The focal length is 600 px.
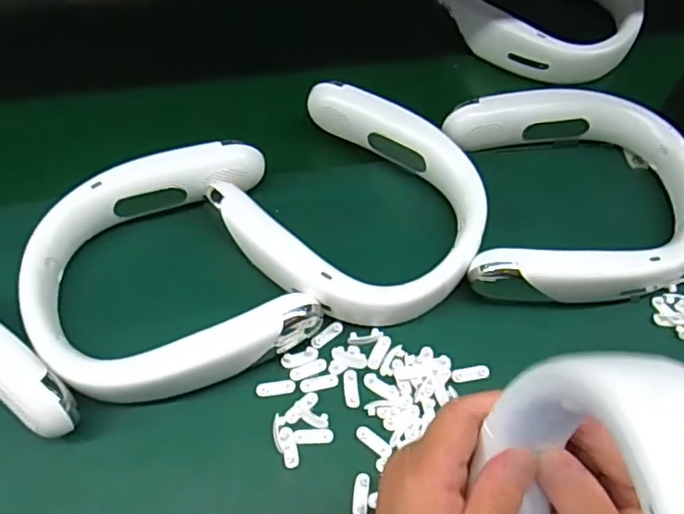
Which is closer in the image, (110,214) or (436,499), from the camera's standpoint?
(436,499)

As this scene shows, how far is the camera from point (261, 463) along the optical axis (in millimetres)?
416

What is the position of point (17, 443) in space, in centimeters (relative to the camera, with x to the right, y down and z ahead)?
(-22.4, 12.8, 41.5)

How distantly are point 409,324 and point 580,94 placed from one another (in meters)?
0.255

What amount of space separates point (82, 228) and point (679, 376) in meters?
0.435

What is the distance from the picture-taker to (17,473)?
0.407 metres

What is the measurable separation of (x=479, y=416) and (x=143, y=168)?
338 millimetres

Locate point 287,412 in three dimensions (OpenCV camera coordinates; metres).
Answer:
(-0.039, 0.112, 0.433)

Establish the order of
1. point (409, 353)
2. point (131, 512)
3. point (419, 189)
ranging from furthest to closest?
point (419, 189) → point (409, 353) → point (131, 512)

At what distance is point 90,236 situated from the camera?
491 millimetres

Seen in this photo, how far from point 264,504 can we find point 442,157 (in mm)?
302

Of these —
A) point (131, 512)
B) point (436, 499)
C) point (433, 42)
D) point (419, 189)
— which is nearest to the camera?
point (436, 499)

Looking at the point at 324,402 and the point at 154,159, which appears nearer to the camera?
the point at 324,402

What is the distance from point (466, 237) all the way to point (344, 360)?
0.134 metres

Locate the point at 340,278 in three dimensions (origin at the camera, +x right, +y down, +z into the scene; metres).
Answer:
(-0.001, 0.016, 0.445)

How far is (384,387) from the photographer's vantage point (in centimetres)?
44.4

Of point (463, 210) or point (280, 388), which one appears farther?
point (463, 210)

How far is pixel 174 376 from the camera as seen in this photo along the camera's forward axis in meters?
0.407

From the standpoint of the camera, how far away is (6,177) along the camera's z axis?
0.791 metres

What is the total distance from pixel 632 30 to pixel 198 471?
58.5 centimetres

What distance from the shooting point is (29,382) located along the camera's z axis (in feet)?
1.302

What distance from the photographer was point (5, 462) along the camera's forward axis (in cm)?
41.1

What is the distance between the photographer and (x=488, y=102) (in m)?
0.530
